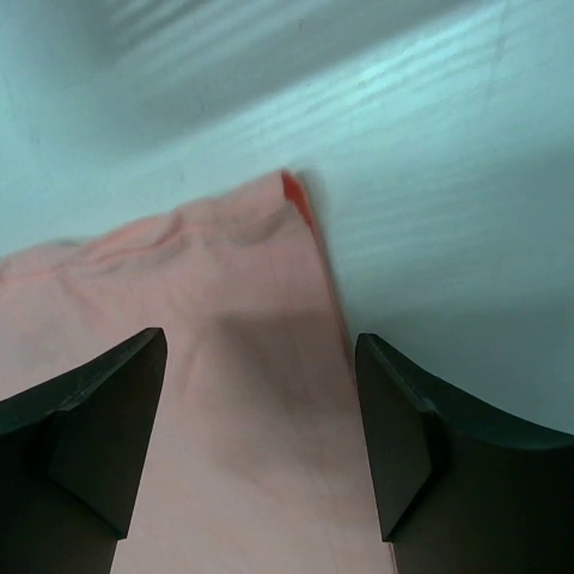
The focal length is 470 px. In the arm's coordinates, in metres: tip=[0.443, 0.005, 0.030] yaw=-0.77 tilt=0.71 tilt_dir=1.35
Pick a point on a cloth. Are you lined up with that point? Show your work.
Cloth: pixel (256, 484)
Where the gripper would land if it went straight down: (279, 329)
Offset right in the image: about -0.010 m
Offset up in the image: about -0.070 m
Image right, in the arm's axes = (cos(yaw), sin(yaw)) = (cos(-0.77), sin(-0.77)) = (0.718, -0.696)
Image up, in the arm's axes = (-sin(yaw), cos(yaw)) = (0.696, 0.718)
Move = offset right * image right + offset up * image up = -0.010 * (0.718, -0.696) + (-0.070) * (0.696, 0.718) = (-0.056, -0.043) m
New position = tip + move = (0.443, 0.005) + (-0.056, -0.043) = (0.387, -0.038) m
Distance to move = sqrt((-0.056)^2 + (-0.043)^2) = 0.071 m
Lined up (within 0.02 m)? 0.071 >= 0.02, so no
